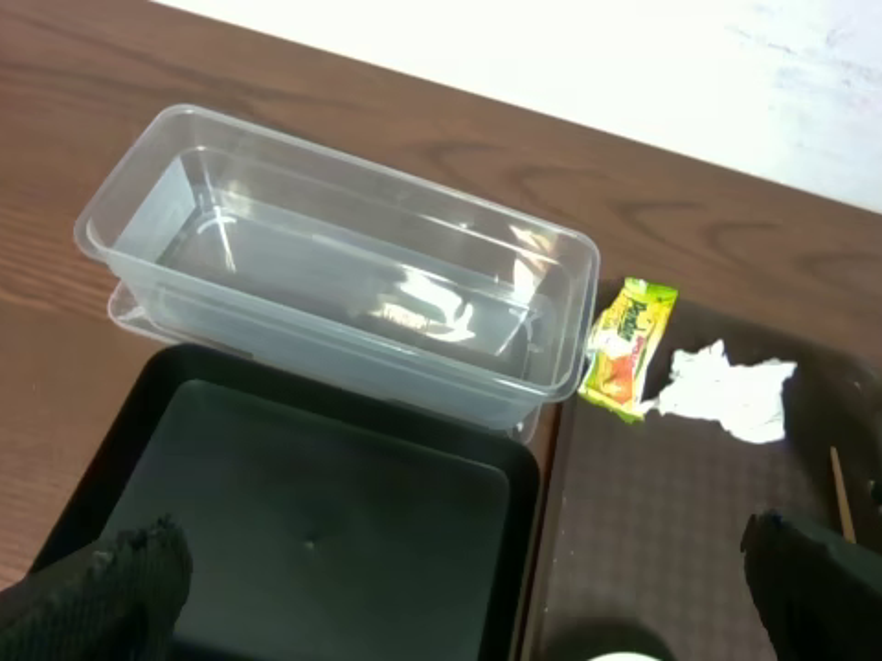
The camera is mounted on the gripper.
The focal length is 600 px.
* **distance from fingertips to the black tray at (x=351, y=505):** 12.8 inches
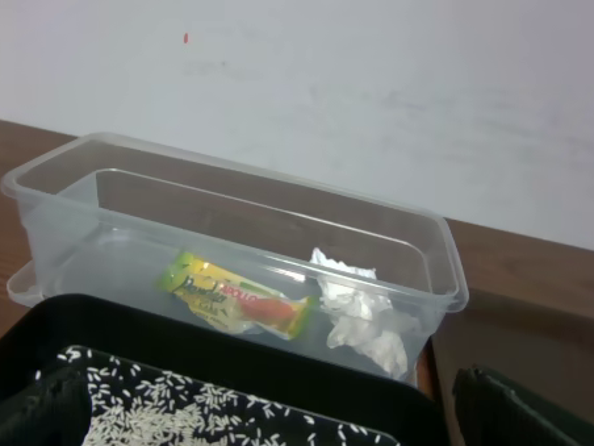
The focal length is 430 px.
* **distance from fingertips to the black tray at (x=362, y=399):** 8.2 inches
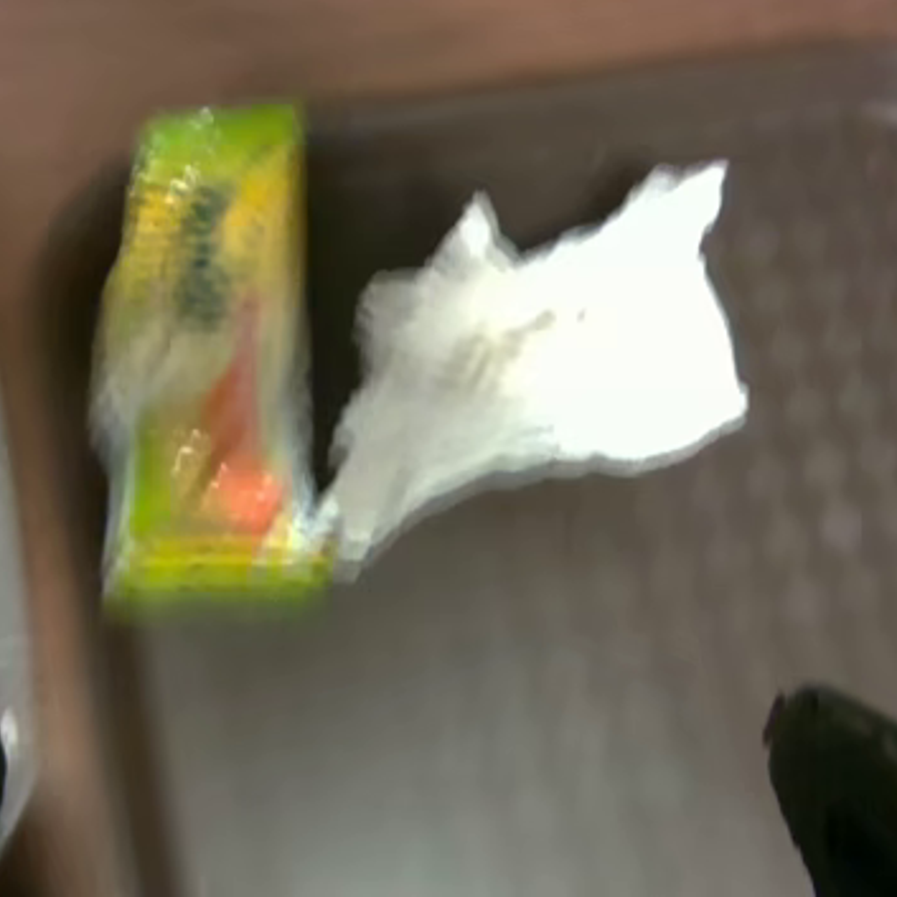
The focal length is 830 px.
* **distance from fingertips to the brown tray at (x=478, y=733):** 4.9 inches
